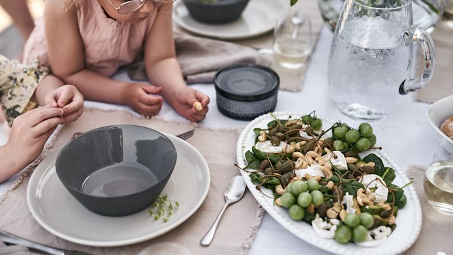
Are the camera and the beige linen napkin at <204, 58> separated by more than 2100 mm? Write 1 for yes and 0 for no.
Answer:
0
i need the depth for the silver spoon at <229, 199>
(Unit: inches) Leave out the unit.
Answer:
36.8
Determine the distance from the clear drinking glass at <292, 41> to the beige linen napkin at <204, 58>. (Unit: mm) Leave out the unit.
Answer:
174
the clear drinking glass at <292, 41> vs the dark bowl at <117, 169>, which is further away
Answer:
clear drinking glass
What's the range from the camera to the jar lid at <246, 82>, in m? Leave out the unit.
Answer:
1.131
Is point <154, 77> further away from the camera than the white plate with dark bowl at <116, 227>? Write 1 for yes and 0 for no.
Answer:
1
